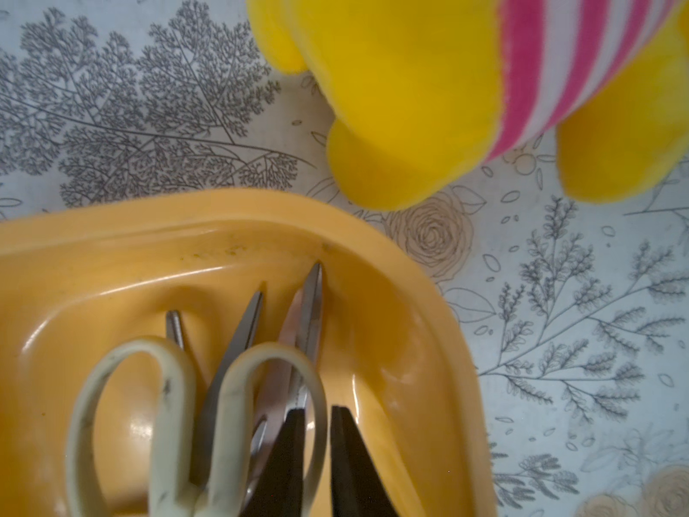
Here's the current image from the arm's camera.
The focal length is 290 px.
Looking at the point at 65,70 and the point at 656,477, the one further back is the point at 656,477.
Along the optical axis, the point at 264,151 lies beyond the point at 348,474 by 47 mm.
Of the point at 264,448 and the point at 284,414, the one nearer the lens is the point at 264,448.
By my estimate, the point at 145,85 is 103 mm from the camera.
